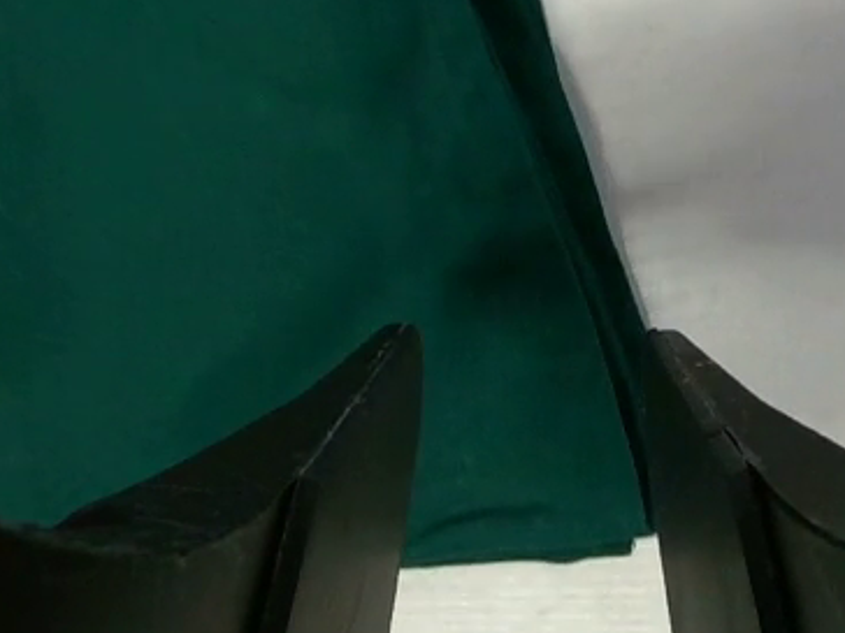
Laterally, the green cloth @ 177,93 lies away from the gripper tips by 7 cm to the left.
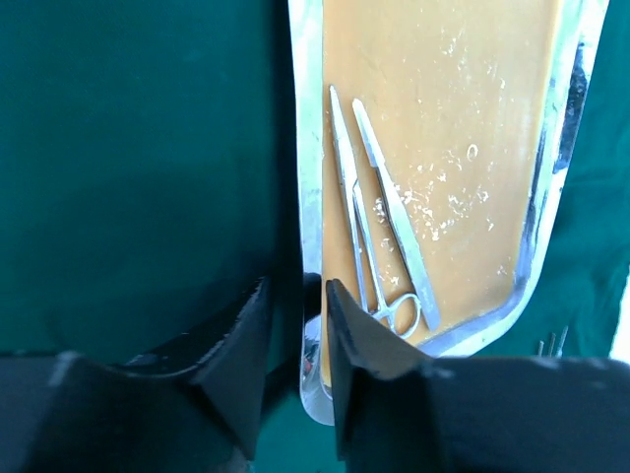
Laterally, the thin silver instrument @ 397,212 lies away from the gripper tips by 4 cm to the right.
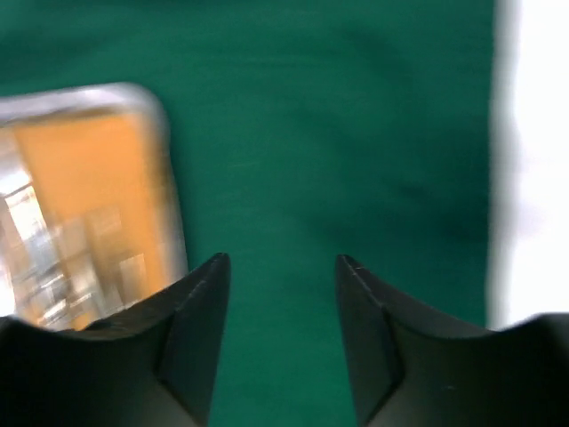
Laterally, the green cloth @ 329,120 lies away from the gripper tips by 3 cm to the right.
